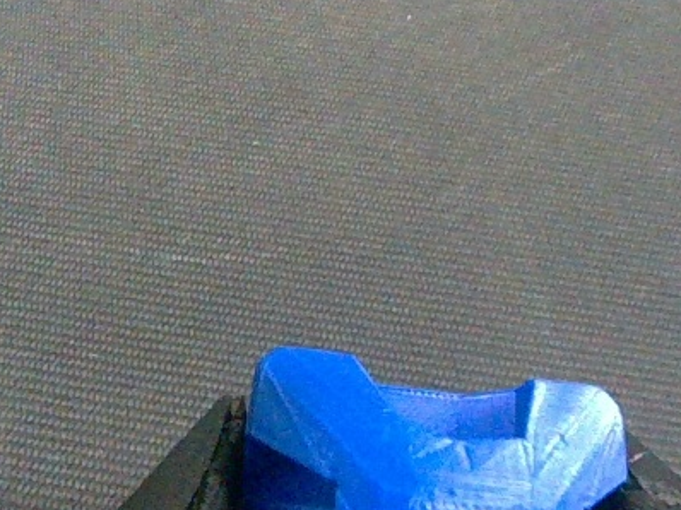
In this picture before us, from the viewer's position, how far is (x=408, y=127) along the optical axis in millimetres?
201

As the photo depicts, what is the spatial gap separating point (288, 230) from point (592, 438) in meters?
0.117

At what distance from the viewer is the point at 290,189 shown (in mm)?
189

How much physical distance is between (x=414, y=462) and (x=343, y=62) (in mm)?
160

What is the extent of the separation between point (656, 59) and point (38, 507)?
21.5 centimetres

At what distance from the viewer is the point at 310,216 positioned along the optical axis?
0.185m

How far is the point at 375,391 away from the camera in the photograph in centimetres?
8.3

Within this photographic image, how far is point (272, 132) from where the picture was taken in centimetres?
19.8

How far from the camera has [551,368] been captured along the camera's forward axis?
16.7cm

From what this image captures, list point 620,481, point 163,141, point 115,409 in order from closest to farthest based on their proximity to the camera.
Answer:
point 620,481 → point 115,409 → point 163,141

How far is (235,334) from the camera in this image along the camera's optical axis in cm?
16.6

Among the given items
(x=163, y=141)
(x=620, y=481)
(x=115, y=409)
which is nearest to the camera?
(x=620, y=481)

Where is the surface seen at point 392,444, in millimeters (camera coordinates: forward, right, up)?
(76, 6, -21)

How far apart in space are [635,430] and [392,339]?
0.060 m

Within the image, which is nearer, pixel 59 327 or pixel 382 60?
pixel 59 327

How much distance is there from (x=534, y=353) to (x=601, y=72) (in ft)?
0.329

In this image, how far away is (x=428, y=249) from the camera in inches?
7.15

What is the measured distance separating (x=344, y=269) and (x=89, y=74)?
10.1 centimetres

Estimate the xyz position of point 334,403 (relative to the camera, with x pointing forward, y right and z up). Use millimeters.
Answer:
(82, -1, -17)

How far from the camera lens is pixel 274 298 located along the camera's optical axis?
0.562 feet

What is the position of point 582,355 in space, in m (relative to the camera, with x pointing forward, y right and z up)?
(0.169, 0.060, -0.025)

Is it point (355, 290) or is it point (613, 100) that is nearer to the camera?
point (355, 290)
